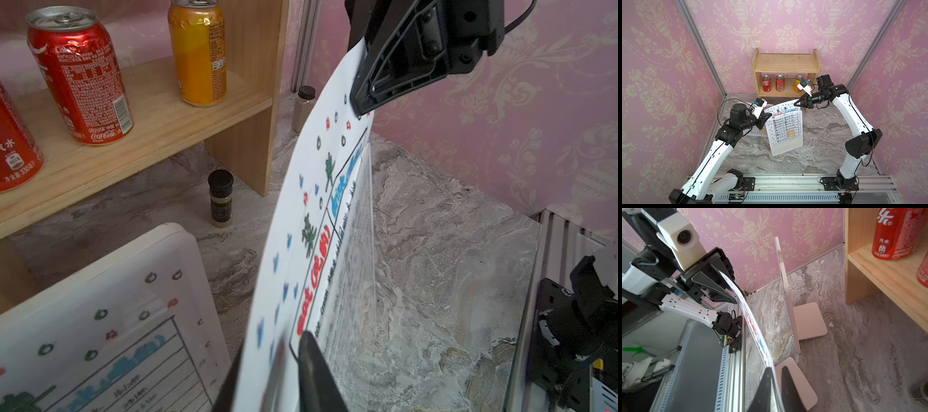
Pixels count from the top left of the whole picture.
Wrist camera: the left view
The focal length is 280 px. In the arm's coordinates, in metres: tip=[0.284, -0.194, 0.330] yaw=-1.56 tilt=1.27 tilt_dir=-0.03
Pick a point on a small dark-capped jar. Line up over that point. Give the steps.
Small dark-capped jar: at (221, 198)
Where the gripper would land: (279, 344)
Offset right in the image ≈ -0.069 m
Offset up in the image ≈ 0.288 m
Image right, in the arm's axes = (cos(yaw), sin(yaw)) = (cos(-1.56), sin(-1.56)) = (0.011, -1.000)
Image up, in the arm's axes = (-sin(yaw), cos(yaw)) = (1.000, 0.011)
Move = offset right × image right + offset up × image up = -0.069 × (0.011, -1.000) + 0.288 × (1.000, 0.011) = (0.287, 0.072) m
New position = tip + move = (0.284, -0.194) + (0.287, 0.072) = (0.571, -0.122) m
Distance to move = √(0.287² + 0.072²) = 0.296 m
Already lined up (within 0.02 m)? 0.296 ≥ 0.02, so no
